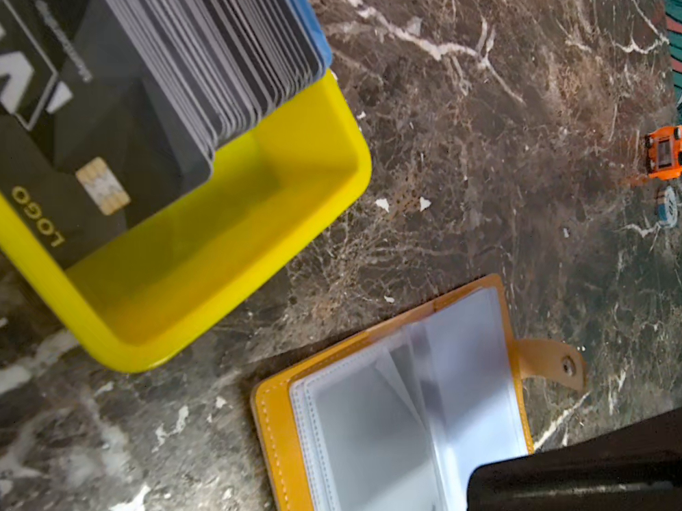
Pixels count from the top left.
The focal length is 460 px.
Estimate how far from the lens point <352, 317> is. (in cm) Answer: 19.2cm
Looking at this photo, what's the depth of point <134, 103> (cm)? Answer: 10.5cm
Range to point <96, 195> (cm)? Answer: 11.5cm
